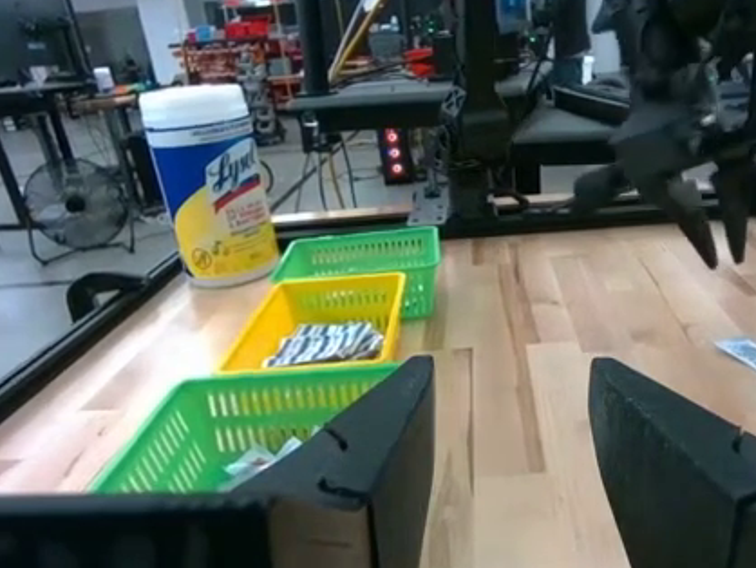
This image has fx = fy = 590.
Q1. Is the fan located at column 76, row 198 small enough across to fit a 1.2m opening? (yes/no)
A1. yes

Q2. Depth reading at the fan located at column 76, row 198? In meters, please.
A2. about 3.41m

